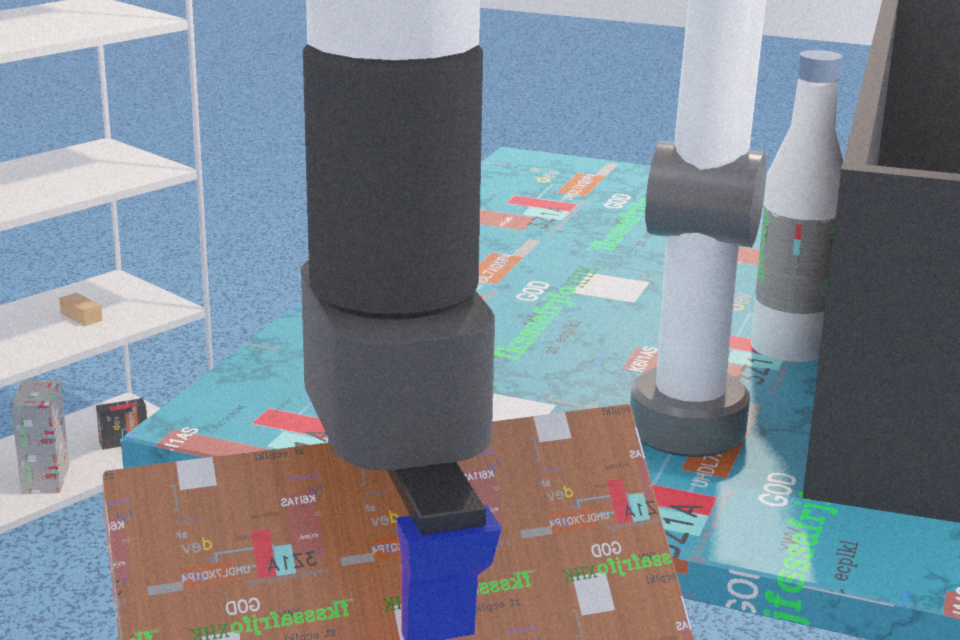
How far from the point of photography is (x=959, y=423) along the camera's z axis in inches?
35.84

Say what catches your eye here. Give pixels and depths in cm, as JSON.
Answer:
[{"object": "bottle", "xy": [800, 219], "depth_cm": 110.6}]

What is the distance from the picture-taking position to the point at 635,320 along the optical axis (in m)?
1.22

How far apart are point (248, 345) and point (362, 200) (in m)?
0.77

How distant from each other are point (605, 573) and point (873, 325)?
0.47 metres

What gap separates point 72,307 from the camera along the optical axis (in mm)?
2427

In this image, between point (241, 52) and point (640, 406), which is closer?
point (640, 406)

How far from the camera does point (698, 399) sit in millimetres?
1005

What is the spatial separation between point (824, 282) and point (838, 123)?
3.54 metres

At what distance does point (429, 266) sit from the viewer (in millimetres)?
415

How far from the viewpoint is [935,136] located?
142.8cm

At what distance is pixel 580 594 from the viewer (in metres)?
0.47

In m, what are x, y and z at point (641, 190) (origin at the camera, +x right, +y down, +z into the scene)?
(0.164, -0.132, 1.526)

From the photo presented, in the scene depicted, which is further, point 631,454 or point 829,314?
point 829,314

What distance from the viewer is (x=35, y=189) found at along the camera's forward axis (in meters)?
2.29

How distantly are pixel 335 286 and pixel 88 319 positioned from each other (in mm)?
2080

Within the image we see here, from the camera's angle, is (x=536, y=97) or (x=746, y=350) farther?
(x=536, y=97)

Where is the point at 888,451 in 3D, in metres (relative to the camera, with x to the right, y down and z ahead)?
(0.253, 0.082, 0.930)
